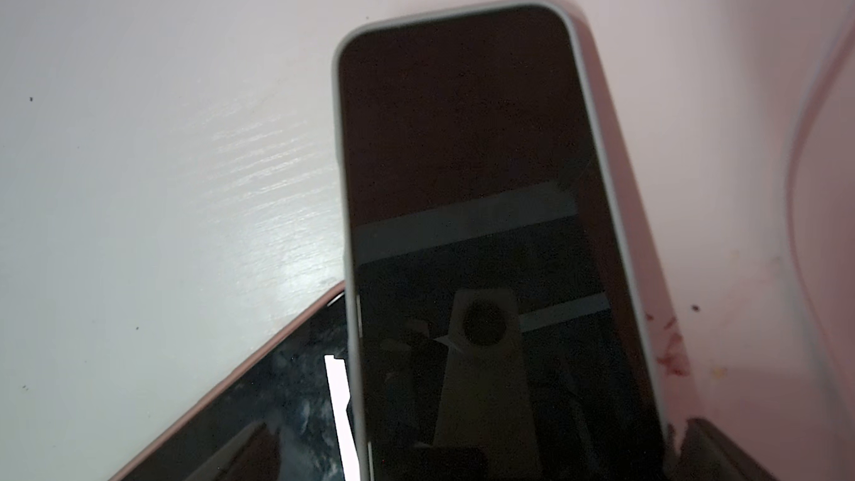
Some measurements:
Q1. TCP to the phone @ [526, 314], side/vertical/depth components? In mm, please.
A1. Right 15 mm / up 11 mm / forward 29 mm

